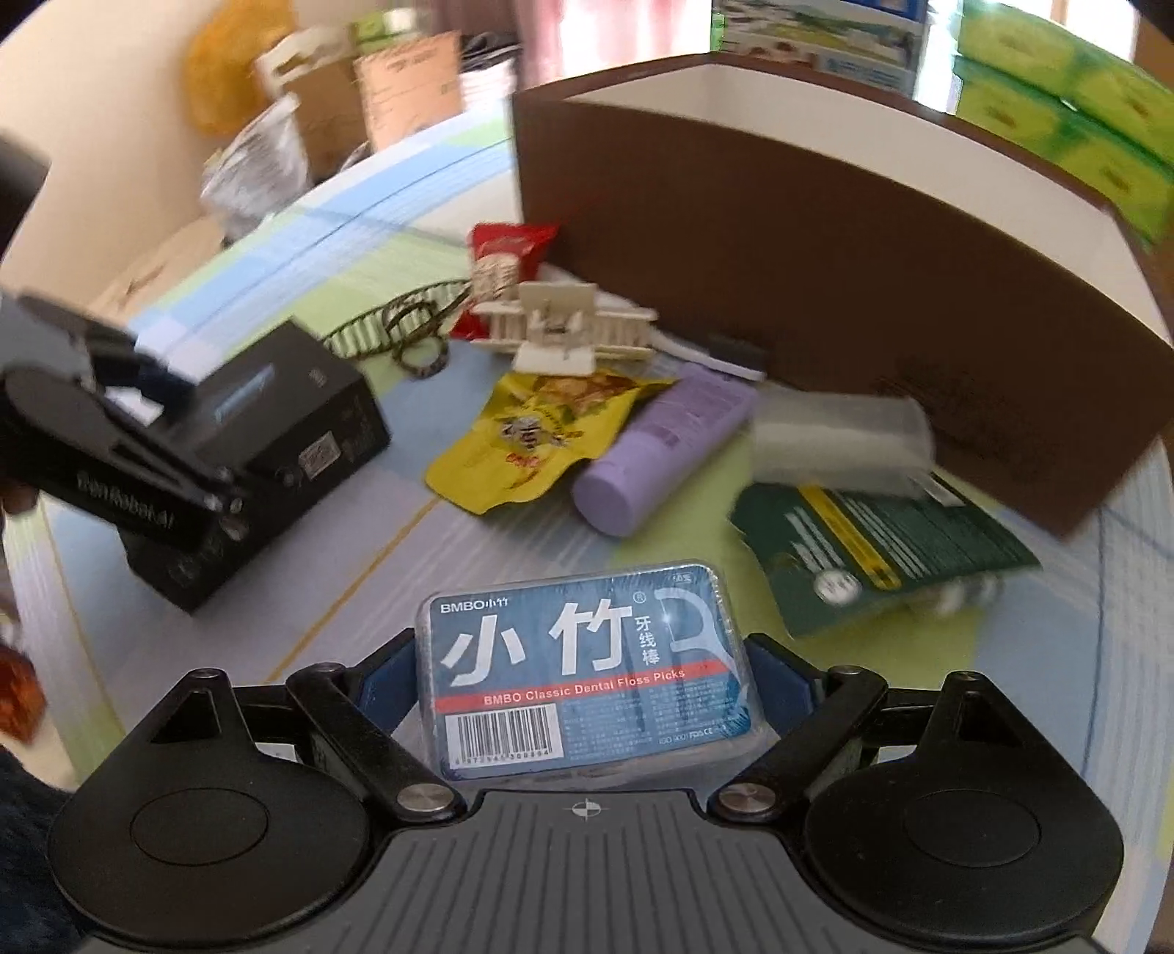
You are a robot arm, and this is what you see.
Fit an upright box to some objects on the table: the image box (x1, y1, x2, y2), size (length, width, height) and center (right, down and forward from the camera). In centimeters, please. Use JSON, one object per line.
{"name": "dark green packet", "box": [730, 478, 1040, 637], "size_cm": [10.4, 6.7, 3.9], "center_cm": [10.7, 2.1, 17.9]}
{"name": "yellow snack packet", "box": [425, 369, 673, 514], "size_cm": [8.4, 6.5, 3.2], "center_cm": [-1.9, -2.1, 22.2]}

